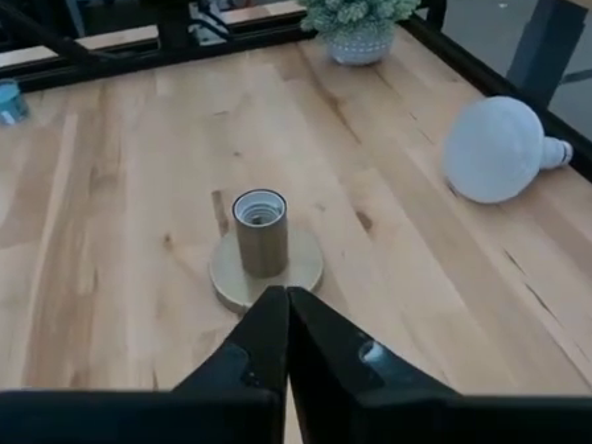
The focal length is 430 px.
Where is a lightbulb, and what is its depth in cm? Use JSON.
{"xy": [500, 149], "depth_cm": 36.2}
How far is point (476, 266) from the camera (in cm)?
35.0
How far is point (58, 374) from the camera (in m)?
0.321
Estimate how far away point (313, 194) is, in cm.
42.8
